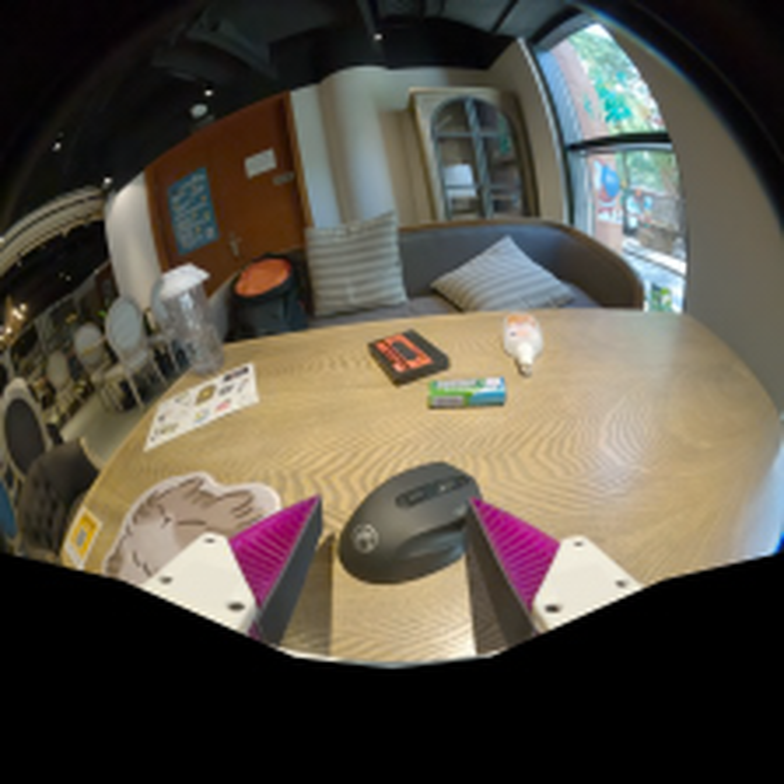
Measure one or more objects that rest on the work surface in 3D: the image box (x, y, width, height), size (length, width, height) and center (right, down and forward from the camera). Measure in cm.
1. black computer mouse: [340, 462, 140, 122], [10.9, 6.7, 3.8], [1.7, 9.7, 20.0] cm

